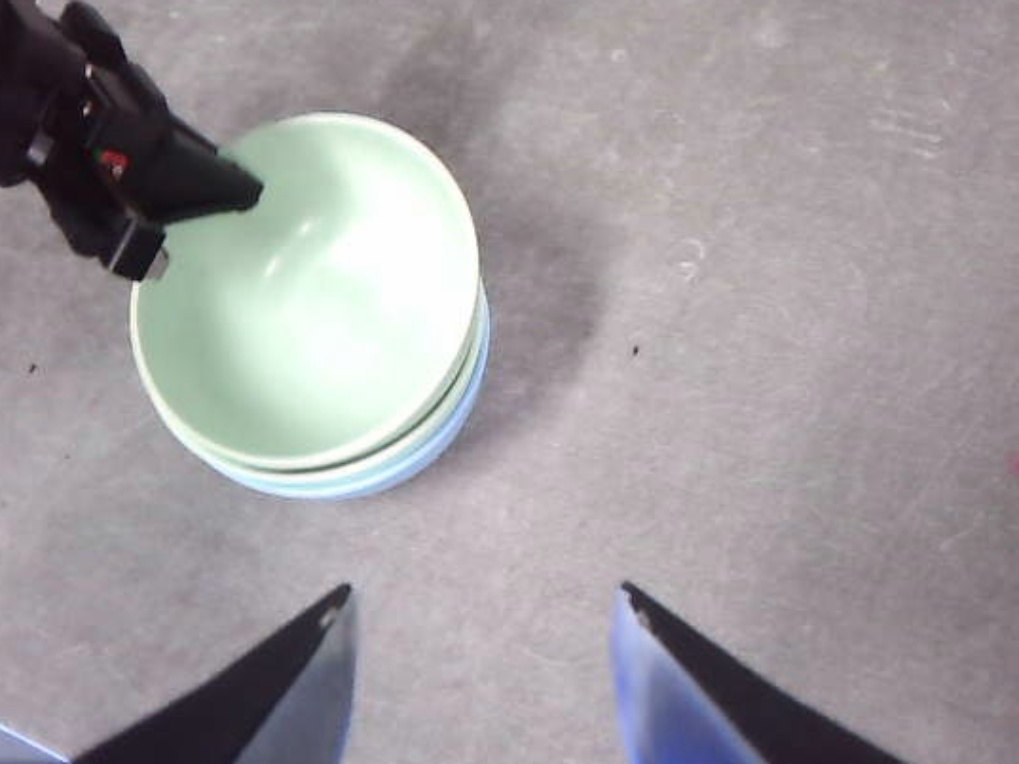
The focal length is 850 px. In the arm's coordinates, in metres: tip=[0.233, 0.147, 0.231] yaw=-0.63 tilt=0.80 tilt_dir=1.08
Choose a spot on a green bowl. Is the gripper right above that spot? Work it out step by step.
Green bowl: at (302, 330)
Spot straight below the gripper: (561, 736)
Error right in the picture: about -0.104 m
Error up in the picture: about 0.163 m
Picture right, in the arm's axes = (cos(yaw), sin(yaw)) = (cos(-0.63), sin(-0.63)) = (0.808, -0.589)
Picture up, in the arm's axes = (-sin(yaw), cos(yaw)) = (0.589, 0.808)
Move = error right * picture right + error up * picture up = -0.104 * (0.808, -0.589) + 0.163 * (0.589, 0.808) = (0.012, 0.193) m
New position = tip + move = (0.233, 0.147) + (0.012, 0.193) = (0.245, 0.340) m
Distance to move = sqrt(0.012^2 + 0.193^2) = 0.193 m
Lined up (within 0.02 m)? 0.193 >= 0.02, so no
